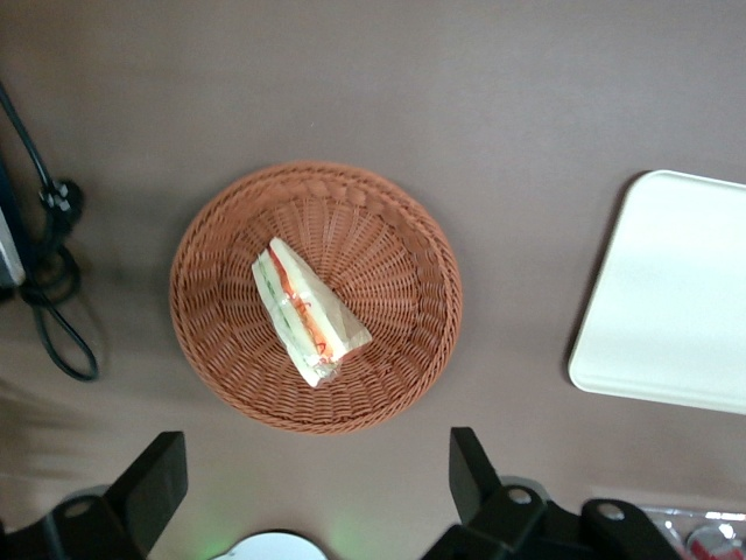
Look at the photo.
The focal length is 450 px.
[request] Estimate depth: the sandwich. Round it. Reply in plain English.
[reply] Maybe 0.42 m.
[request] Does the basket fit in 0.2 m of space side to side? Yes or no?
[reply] no
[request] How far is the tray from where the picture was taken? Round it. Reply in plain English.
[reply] Maybe 0.52 m.
